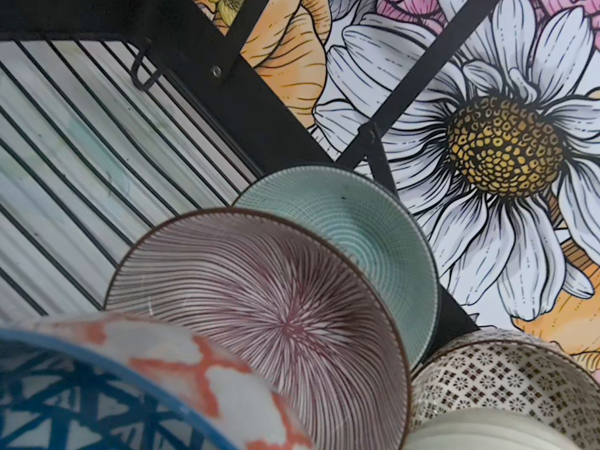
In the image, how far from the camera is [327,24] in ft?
1.413

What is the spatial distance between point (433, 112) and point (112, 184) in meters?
0.283

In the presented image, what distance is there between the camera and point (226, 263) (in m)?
0.184

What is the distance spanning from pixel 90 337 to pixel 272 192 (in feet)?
0.470

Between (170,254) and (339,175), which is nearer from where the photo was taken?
(170,254)

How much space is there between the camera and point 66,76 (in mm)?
295

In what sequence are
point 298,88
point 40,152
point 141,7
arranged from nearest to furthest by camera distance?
point 40,152
point 141,7
point 298,88

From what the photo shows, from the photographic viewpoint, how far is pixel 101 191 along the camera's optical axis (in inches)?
9.97

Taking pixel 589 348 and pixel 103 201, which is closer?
pixel 103 201

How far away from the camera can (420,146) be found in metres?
0.428

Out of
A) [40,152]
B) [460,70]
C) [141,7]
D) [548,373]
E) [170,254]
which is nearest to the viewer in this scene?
[170,254]

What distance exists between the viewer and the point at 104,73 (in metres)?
0.315

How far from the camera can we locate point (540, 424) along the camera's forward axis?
0.165m

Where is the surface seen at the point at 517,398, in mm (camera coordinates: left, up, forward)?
(-126, -94, 233)

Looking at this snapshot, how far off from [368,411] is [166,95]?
26.5cm

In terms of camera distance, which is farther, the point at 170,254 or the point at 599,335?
the point at 599,335

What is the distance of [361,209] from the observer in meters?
0.209

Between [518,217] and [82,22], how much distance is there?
367 millimetres

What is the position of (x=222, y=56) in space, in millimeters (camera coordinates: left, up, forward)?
(47, 97, 308)

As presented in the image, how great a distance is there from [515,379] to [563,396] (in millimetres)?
27

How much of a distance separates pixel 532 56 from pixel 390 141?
0.441 feet

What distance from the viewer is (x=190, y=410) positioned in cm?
7.0

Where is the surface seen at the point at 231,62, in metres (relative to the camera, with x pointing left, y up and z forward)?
(0.041, 0.093, 0.305)
